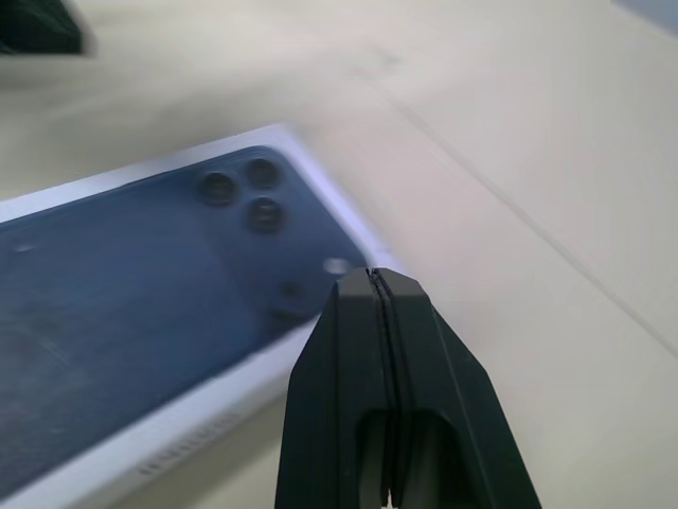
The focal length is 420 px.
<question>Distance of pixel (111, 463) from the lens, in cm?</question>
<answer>It's roughly 10 cm from the lens.</answer>
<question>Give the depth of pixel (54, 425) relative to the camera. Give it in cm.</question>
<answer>Maybe 10 cm.</answer>
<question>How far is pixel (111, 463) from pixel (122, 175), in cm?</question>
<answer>Roughly 10 cm.</answer>
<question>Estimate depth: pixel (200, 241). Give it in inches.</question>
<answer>Its depth is about 6 in.</answer>
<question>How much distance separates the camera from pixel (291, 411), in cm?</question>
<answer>It's roughly 6 cm from the lens.</answer>
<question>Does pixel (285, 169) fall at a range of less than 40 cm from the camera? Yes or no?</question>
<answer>Yes</answer>
